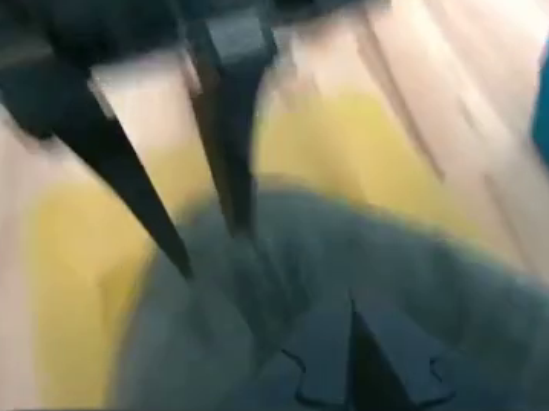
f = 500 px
Okay, the spot at pixel (387, 196) versus the spot at pixel (266, 301): which one's closer to the camera?
Answer: The closer one is the spot at pixel (266, 301).
How much extra distance from the camera does the spot at pixel (462, 228) have compared with the spot at pixel (257, 74)?
Answer: That's about 4.2 inches.
Find the distance between the spot at pixel (127, 265) and the camera.
Answer: Roughly 11.7 inches.
Is the spot at pixel (303, 396) nearer the camera than the spot at pixel (19, 304), or is it the reverse?
Answer: I'd say the spot at pixel (303, 396).
how far the spot at pixel (303, 396) from the spot at pixel (266, 301)
Answer: Around 5.5 inches.
